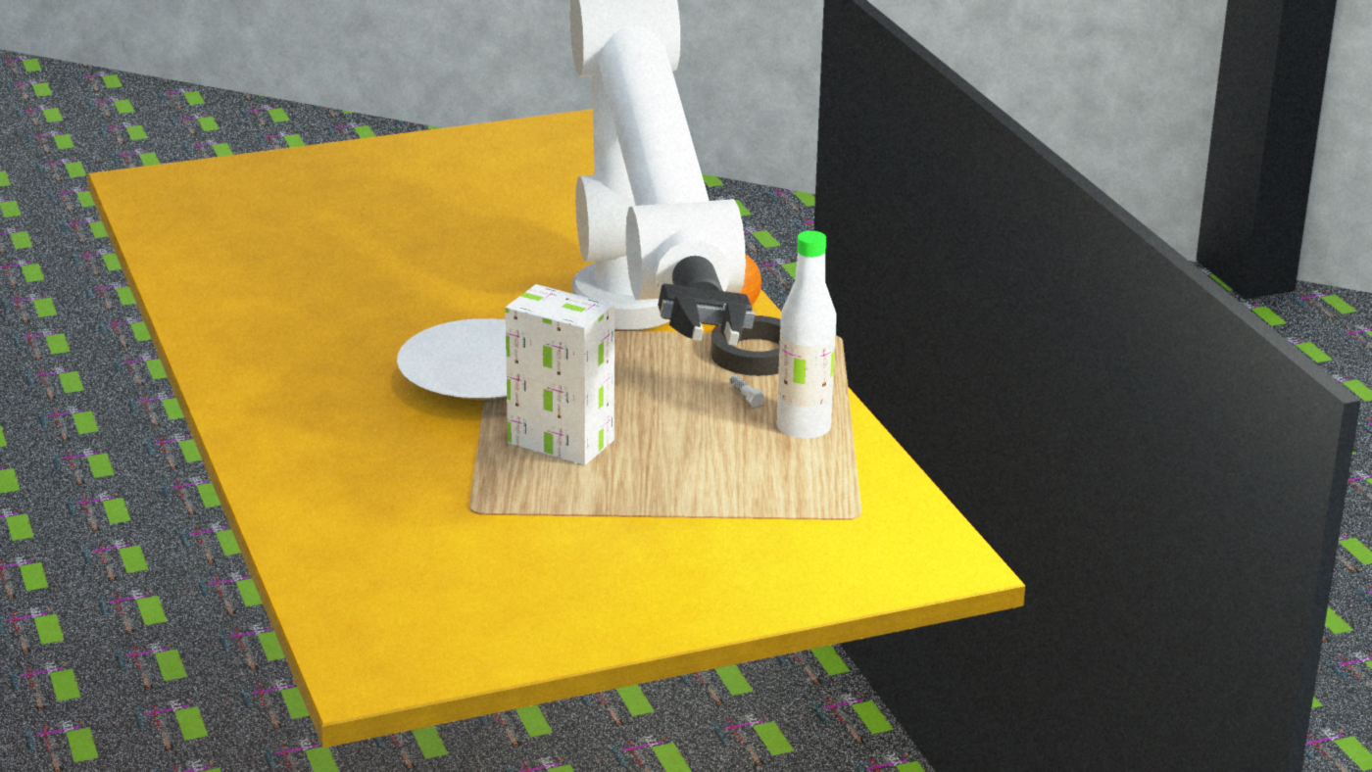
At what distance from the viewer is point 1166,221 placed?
5.339m

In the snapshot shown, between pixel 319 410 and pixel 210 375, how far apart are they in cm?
15.7

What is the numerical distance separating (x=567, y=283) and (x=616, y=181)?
0.212 m

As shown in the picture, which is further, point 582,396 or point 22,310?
point 22,310

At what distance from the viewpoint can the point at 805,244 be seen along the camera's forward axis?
9.119 feet

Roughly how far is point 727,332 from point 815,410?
267 mm

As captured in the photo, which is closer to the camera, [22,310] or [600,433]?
[600,433]

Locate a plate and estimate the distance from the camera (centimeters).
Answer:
(459, 359), 301.5 centimeters

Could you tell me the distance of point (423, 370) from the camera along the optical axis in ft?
9.770

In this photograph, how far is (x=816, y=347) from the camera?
2821 millimetres

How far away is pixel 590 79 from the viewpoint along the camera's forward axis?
570.3 centimetres

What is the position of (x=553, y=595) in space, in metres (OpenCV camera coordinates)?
(-0.132, 0.208, 2.593)

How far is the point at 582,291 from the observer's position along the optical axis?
3105 mm

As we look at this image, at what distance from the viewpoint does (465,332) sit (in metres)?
3.048

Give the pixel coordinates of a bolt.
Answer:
(749, 392)

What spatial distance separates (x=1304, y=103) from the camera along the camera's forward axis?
5.028m

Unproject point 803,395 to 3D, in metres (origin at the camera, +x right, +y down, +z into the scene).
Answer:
(0.128, 0.010, 2.848)

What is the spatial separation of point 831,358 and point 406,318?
0.566 meters

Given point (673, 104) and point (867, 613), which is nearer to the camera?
point (867, 613)
